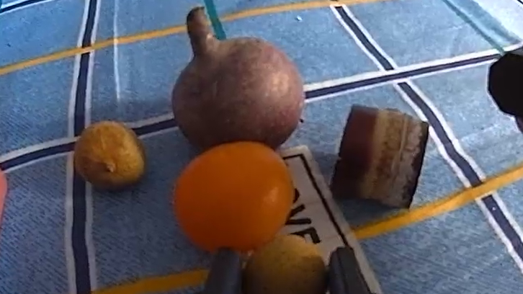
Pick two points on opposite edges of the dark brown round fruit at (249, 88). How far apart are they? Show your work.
Real span ≈ 4.6 cm
Edge pixels: (180, 74), (303, 99)
Apparent span = sqrt((303 - 180)^2 + (99 - 74)^2) = 126 px
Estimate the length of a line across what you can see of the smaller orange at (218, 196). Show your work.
Real span ≈ 3.8 cm
Edge pixels: (173, 196), (293, 196)
Apparent span = 293 - 173 = 120 px
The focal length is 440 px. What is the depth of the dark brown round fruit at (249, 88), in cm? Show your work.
Depth = focal length * real span / apparent span = 440 * 4.6 / 126 = 16.1 cm
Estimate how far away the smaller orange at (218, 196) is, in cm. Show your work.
Depth = focal length * real span / apparent span = 440 * 3.8 / 120 = 13.9 cm
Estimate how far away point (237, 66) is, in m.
0.149
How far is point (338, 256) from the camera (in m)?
0.113
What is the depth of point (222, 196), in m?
0.130
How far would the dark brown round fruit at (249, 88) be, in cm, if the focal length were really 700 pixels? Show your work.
Depth = focal length * real span / apparent span = 700 * 4.6 / 126 = 25.6 cm
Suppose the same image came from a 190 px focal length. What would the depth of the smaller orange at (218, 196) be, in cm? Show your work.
Depth = focal length * real span / apparent span = 190 * 3.8 / 120 = 6.0 cm
